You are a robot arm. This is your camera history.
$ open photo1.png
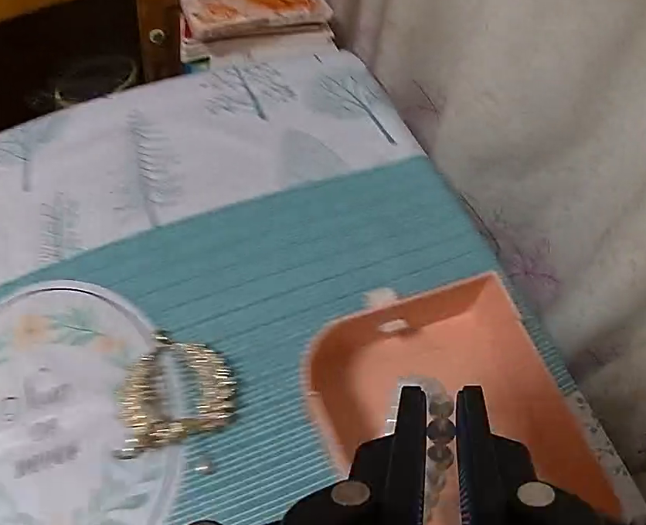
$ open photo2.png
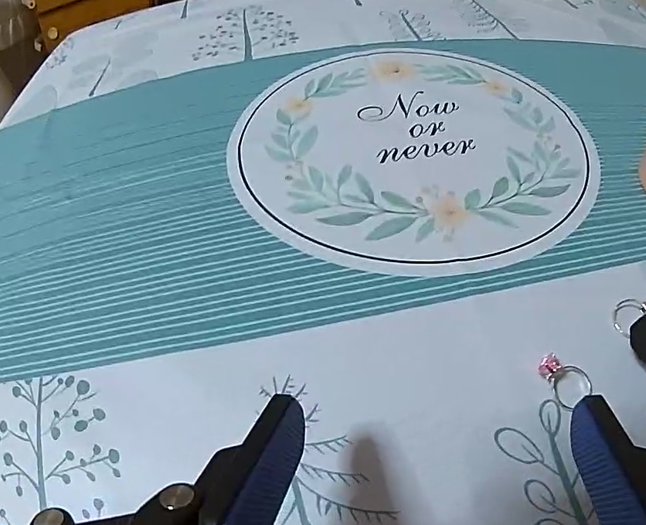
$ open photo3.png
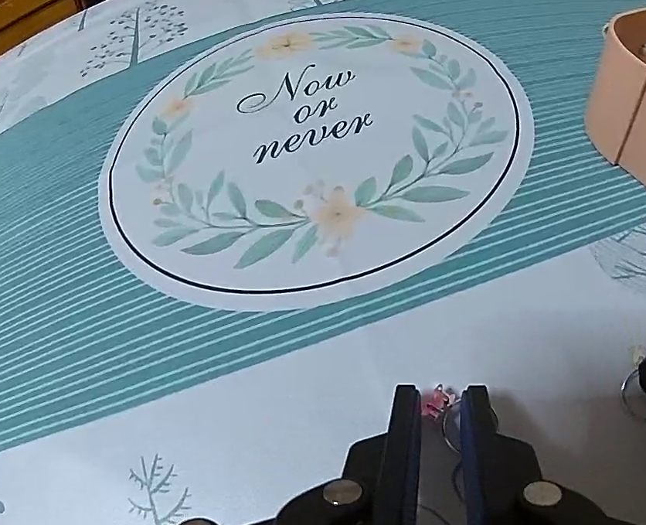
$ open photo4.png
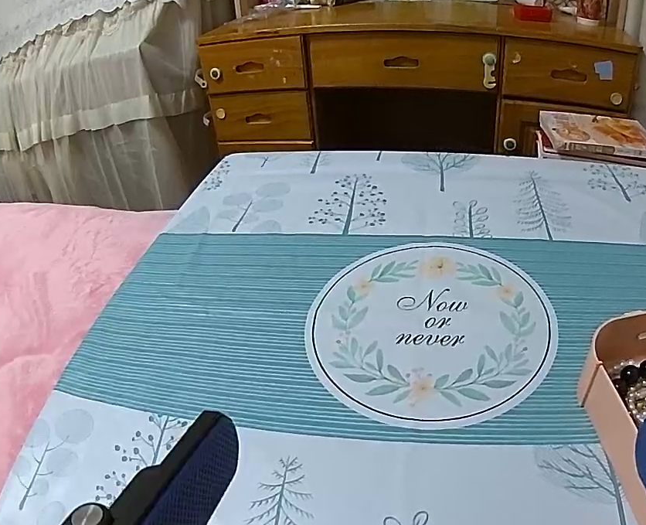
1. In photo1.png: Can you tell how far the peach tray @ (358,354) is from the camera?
284 mm or so.
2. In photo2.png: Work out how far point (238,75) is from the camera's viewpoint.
It's 306 mm away.
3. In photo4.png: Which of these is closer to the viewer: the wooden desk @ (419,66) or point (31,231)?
Pretty sure it's point (31,231).
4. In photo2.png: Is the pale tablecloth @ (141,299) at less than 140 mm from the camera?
no
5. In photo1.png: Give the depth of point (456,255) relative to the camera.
Point (456,255) sits about 342 mm away.
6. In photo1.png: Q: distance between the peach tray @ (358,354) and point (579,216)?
That's roughly 290 mm.
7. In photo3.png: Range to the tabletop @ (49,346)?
The tabletop @ (49,346) sits about 161 mm away.
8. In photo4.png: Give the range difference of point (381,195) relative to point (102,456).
Point (381,195) is farther by 215 mm.
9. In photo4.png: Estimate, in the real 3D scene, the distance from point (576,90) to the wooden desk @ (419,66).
It's about 390 mm.
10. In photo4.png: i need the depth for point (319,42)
Its depth is about 1134 mm.
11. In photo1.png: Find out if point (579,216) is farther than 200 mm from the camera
yes
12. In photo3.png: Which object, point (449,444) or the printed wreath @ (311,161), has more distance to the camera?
That would be the printed wreath @ (311,161).
